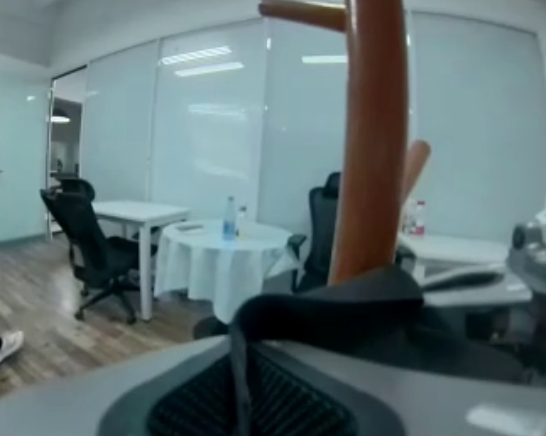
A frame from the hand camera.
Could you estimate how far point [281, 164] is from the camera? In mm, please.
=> 1946 mm
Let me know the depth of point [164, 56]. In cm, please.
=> 206 cm
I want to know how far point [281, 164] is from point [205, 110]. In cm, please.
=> 82 cm
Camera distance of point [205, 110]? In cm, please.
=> 203 cm
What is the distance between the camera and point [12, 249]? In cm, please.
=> 236 cm
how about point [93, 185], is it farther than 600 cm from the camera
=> no
